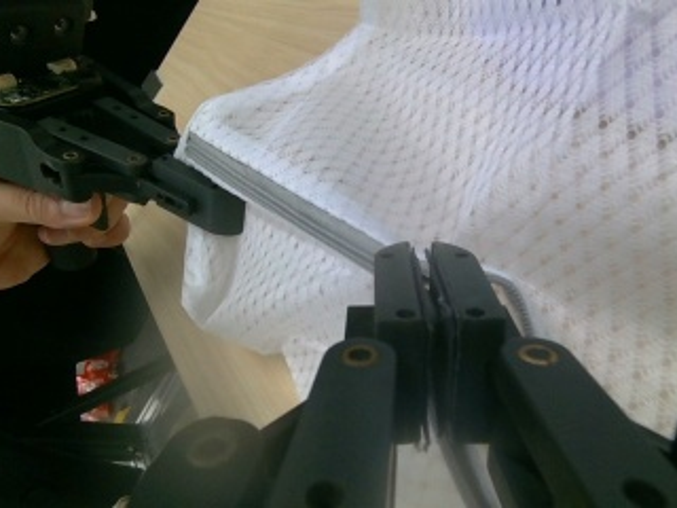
Report the depth value at the spot at pixel 477,377. Report lengths in centimetres. Return JSON. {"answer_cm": 7.3}
Find out if the spot at pixel 430,401 is farther than 4 centimeters from the camera
Return JSON. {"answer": true}
How far into the scene is the spot at pixel 665,66, counting from the camera? Report lengths in centimetres. Return JSON. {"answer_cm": 11.2}
For the spot at pixel 312,51 and the spot at pixel 15,206, how much farther from the camera is the first? Report lengths in centimetres. Return JSON. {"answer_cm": 8.9}
For the log: distance between the spot at pixel 665,66 and the spot at pixel 430,401? Report lengths in centimetres. Return JSON. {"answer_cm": 10.6}
